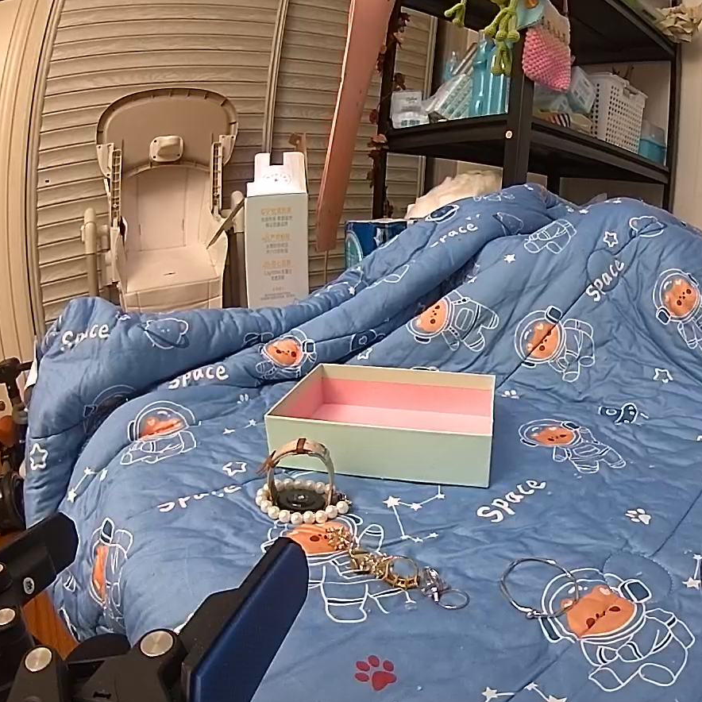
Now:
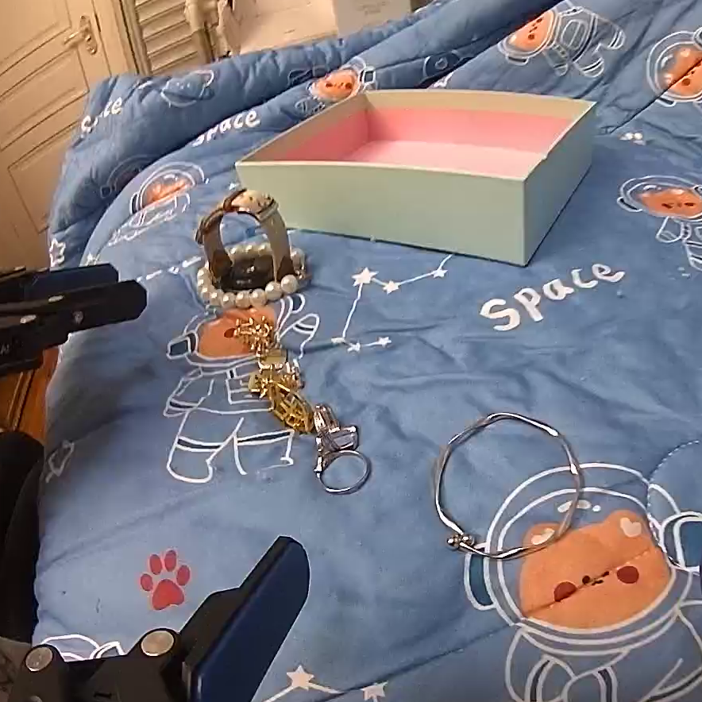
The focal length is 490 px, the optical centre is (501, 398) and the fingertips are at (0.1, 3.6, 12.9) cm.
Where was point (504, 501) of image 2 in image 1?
[543, 594]
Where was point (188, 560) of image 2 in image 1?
[387, 657]
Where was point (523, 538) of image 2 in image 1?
[560, 606]
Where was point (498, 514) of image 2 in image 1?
[542, 600]
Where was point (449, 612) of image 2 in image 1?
[545, 643]
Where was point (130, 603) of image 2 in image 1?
[352, 692]
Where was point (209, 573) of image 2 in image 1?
[406, 660]
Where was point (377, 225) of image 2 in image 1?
[387, 468]
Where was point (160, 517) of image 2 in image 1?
[344, 643]
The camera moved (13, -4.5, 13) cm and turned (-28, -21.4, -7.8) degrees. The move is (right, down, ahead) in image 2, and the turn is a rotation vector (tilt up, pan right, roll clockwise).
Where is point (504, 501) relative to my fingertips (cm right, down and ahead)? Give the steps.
Same point in image 1: (543, 594)
Lens distortion: small
With the camera's turn undone = (543, 594) rotated by (28, 21.4, 7.8) degrees = (723, 366)
Disparity in x = 723 - 504 = 219 px
Pixels from centre = 723 - 501 = 222 px
Depth = (focal length * move right - pixels from centre * move ahead) / disparity = (490 * 13 - 222 * 13) / 219 = (6370 - 2886) / 219 = 3484 / 219 = 15.9 cm
Right of the camera = (x - centre x) * depth / focal length = (504 - 501) * 15.9 / 490 = 0.1 cm
Down from the camera = (y - centre y) * depth / focal length = (501 - 398) * 15.9 / 490 = 3.3 cm
From the fingertips = (right, down, depth) - fingertips = (0.1, 3.3, 15.9) - (0.1, 3.6, 12.9) = (0.0, -0.3, 3.0) cm
Would closing now pinch that exact spot? no
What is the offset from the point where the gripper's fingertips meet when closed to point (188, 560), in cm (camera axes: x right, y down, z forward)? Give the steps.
Same point in image 1: (387, 657)
Lens distortion: too large to triangulate
Depth by eye: about 13.5 cm
Right of the camera: about -10.6 cm
Down from the camera: about 5.5 cm
From the fingertips = (right, down, depth) - fingertips = (-10.6, 5.5, 13.5) - (0.1, 3.6, 12.9) = (-10.7, 1.9, 0.6) cm
Would closing now pinch that exact spot? no
